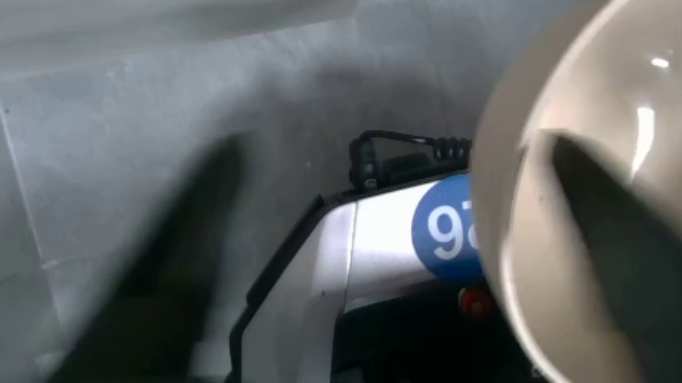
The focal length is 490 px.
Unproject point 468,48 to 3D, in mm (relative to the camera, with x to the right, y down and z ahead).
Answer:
(172, -193, 637)

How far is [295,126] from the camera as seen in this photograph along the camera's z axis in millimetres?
627

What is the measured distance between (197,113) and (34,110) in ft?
0.62

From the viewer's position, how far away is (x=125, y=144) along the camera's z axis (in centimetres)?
60.7

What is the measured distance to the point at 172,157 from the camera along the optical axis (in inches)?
24.22

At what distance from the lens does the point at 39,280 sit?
633 mm

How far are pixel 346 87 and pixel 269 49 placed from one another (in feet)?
0.35

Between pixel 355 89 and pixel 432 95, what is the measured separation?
10.5 cm

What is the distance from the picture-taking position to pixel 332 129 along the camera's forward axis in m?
0.63

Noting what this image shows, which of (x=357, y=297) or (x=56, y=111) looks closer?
(x=357, y=297)

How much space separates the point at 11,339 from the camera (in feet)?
1.88

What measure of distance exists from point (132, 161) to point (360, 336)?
0.36 metres

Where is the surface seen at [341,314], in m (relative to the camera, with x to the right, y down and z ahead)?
(0.001, 0.111, 0.442)

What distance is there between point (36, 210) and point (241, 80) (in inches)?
11.70

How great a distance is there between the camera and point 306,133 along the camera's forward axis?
2.069ft

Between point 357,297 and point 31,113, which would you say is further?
point 31,113

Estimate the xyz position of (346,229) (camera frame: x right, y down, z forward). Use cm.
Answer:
(0.6, 3.4, 42.6)

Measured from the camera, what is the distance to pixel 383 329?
460mm

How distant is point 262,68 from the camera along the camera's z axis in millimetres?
608

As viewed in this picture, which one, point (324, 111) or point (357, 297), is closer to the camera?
point (357, 297)

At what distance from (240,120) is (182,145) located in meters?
0.08
